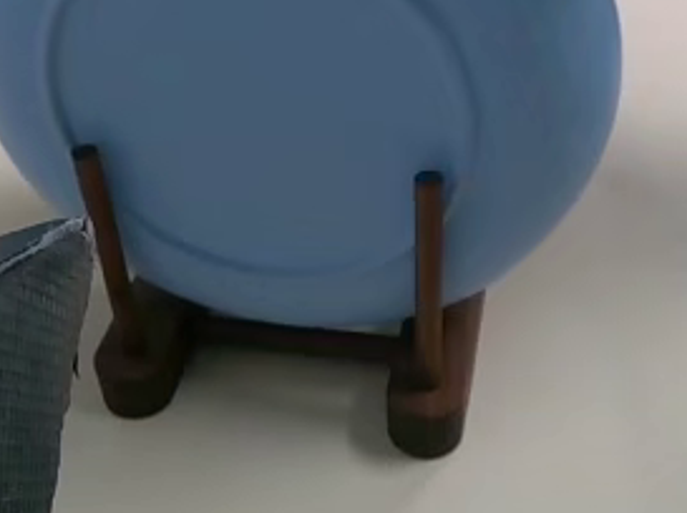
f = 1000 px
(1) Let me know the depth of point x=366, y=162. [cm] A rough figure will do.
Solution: Around 26cm.
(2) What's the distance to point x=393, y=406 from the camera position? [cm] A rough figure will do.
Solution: Its depth is about 30cm.
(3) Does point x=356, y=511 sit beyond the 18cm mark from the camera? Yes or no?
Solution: yes
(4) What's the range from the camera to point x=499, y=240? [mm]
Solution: It's 279mm away.
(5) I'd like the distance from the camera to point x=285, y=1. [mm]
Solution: 235mm, roughly.
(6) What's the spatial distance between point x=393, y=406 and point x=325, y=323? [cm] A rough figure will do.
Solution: ~3cm
